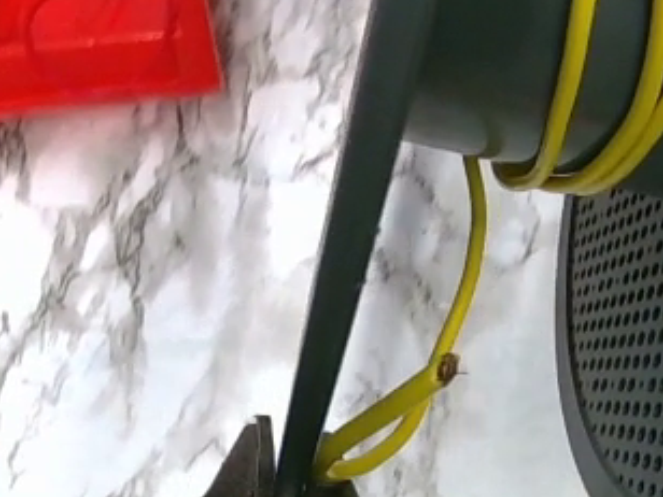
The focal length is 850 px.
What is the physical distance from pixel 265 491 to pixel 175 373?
24.1 cm

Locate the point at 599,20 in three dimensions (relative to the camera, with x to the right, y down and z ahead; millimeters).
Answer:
(36, -30, 117)

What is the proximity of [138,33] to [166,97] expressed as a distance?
0.085 feet

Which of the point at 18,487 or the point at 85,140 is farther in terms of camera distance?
the point at 85,140

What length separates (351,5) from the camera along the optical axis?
1.208 feet

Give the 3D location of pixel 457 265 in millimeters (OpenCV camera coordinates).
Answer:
(51, 8, 345)

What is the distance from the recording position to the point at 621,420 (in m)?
0.14

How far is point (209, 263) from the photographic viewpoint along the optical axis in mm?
351

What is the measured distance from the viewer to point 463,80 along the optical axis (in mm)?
122

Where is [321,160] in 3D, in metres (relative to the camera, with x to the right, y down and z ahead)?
(-0.004, -0.036, 0.356)

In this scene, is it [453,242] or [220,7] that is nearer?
[453,242]

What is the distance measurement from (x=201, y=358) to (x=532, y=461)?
5.53 inches

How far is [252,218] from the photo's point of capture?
35.4 centimetres

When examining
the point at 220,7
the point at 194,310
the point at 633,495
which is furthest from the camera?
the point at 220,7

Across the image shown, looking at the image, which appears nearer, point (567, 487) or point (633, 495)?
point (633, 495)

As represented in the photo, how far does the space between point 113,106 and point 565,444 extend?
0.767 feet

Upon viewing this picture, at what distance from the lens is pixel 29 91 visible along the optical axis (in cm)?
33.0

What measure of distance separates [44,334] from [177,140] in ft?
0.32

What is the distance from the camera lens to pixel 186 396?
341 millimetres

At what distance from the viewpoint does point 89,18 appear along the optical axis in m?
0.37

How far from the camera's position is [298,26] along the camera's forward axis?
1.206ft

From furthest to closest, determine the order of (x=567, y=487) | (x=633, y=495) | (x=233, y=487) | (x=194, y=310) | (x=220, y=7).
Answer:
(x=220, y=7)
(x=194, y=310)
(x=567, y=487)
(x=633, y=495)
(x=233, y=487)

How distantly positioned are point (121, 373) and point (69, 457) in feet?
0.13
